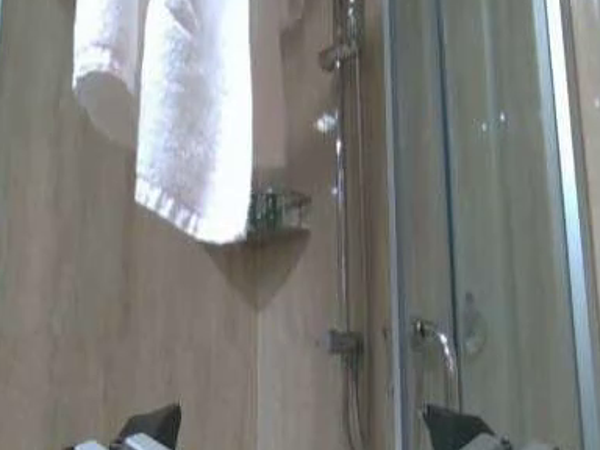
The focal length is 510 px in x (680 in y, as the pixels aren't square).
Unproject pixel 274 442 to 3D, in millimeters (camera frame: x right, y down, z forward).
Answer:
(-68, 443, 1370)

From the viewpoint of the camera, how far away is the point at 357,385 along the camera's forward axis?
1164 mm

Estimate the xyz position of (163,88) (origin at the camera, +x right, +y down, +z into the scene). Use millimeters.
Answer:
(-110, -83, 414)

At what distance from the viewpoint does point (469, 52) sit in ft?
3.413

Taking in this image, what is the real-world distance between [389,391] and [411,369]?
0.069 meters

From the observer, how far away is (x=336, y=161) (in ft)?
4.132

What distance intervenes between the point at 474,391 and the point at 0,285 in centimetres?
96.3

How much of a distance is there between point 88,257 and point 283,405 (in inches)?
22.72

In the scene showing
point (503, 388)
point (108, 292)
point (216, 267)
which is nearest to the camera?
point (503, 388)

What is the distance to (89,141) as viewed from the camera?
1214mm

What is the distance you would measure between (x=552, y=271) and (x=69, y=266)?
0.991 meters

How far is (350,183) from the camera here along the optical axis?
4.035ft

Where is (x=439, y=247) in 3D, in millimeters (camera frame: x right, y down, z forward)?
(284, 35, 1048)

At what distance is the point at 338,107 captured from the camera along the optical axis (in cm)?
127.6

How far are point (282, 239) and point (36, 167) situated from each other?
0.637 meters

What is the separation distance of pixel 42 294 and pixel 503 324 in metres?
0.952

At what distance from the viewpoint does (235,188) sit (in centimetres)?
40.7

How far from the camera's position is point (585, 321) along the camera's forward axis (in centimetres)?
80.2

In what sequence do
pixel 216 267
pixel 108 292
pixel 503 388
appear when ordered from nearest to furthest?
1. pixel 503 388
2. pixel 108 292
3. pixel 216 267

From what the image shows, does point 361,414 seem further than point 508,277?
Yes

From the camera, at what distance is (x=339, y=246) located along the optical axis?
1.231 metres

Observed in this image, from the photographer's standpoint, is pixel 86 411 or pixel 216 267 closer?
pixel 86 411

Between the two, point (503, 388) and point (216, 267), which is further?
point (216, 267)
